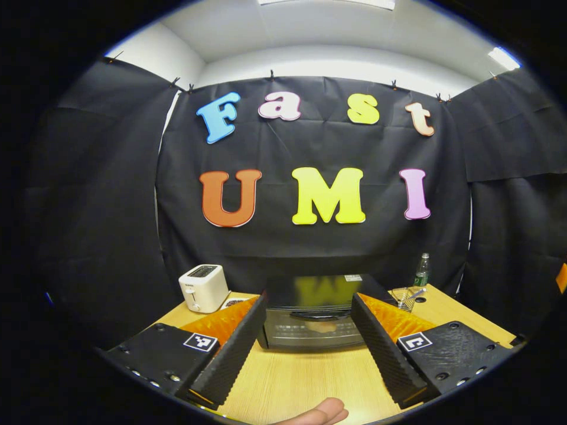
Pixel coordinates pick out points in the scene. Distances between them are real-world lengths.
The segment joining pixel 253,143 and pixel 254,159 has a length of 93 millimeters.
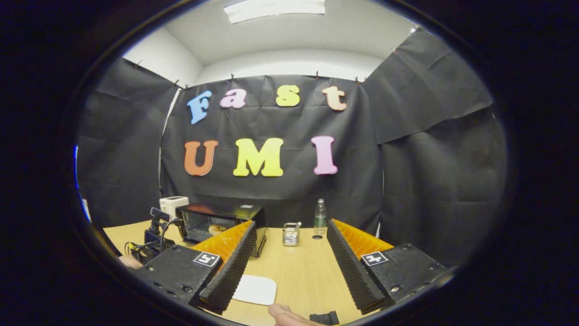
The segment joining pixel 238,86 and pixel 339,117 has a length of 987 millimeters.
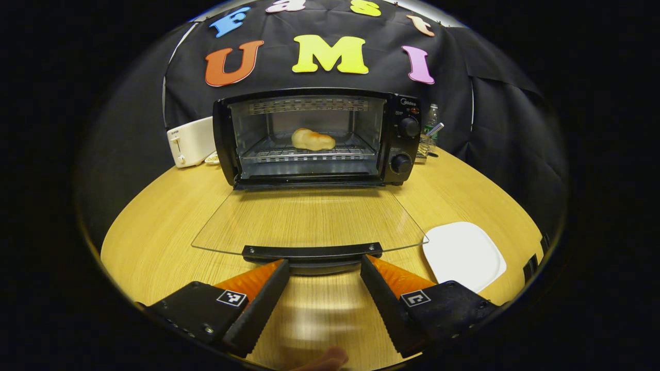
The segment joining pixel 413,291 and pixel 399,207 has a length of 182 millimeters.
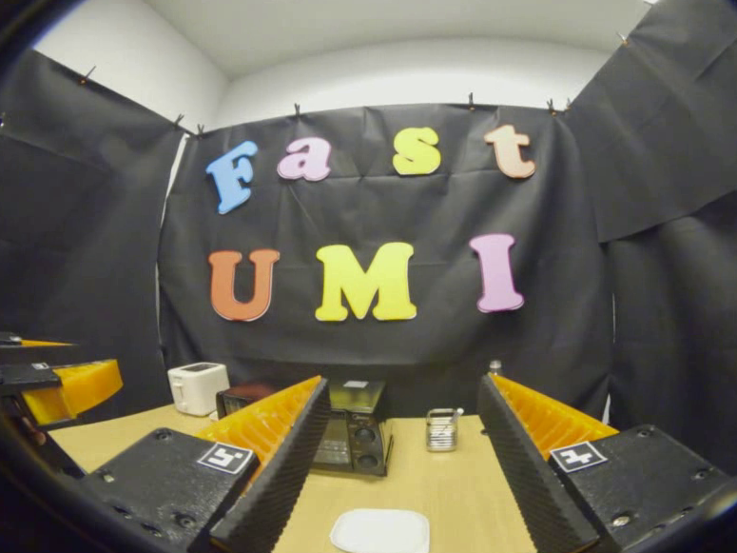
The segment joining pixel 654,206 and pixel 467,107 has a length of 977 millimeters.
